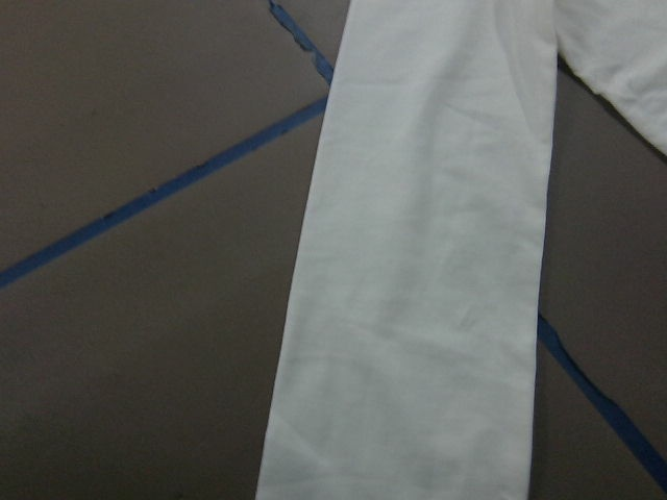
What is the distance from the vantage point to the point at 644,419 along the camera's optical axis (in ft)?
0.77

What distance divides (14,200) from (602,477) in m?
0.35

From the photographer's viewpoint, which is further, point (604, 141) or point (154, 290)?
point (604, 141)

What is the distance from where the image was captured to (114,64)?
32.7 centimetres

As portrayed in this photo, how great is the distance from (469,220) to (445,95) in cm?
8.5

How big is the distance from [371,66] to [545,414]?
226 mm

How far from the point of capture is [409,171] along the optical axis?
0.918 feet

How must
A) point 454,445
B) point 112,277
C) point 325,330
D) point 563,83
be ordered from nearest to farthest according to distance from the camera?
1. point 454,445
2. point 325,330
3. point 112,277
4. point 563,83

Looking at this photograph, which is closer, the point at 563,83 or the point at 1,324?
the point at 1,324

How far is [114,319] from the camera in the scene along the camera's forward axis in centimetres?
26.4

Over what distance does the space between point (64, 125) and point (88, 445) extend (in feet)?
0.65

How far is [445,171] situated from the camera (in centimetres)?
28.3

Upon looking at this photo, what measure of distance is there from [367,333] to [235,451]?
0.285 feet

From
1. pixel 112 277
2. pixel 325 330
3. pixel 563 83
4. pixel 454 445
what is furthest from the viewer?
pixel 563 83

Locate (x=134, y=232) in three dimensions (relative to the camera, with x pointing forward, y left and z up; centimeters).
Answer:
(28.1, 11.5, 1.2)

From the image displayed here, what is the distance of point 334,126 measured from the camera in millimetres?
295

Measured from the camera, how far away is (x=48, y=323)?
0.26 metres

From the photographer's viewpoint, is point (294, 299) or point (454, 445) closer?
point (454, 445)

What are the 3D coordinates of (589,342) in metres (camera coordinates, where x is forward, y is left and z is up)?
(0.249, -0.131, -0.046)

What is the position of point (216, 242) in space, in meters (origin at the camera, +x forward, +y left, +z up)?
(0.277, 0.067, 0.006)

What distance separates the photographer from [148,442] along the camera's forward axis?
0.24 meters

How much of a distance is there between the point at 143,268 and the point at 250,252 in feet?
0.20

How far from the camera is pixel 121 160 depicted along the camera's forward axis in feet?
0.98
